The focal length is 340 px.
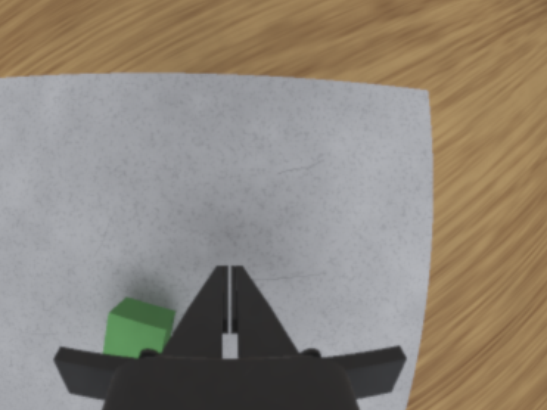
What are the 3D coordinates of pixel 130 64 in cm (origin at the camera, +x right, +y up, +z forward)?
(-6.4, 6.2, 13.2)

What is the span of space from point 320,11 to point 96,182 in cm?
13.1

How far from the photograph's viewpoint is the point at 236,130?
0.453 feet

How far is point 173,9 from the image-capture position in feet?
0.44

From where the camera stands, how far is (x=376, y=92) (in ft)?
0.48

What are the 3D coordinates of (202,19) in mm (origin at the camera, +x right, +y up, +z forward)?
(-32, 85, 136)

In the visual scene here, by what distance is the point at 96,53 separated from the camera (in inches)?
5.13

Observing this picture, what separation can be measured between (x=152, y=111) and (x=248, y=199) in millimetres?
56

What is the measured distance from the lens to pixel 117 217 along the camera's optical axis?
13.3 cm

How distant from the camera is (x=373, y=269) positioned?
14.6 cm

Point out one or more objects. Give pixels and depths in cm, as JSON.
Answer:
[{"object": "block", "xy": [137, 328], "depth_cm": 11.3}]

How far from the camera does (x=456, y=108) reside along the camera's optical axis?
5.95 inches

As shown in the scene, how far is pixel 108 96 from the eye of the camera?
0.13m
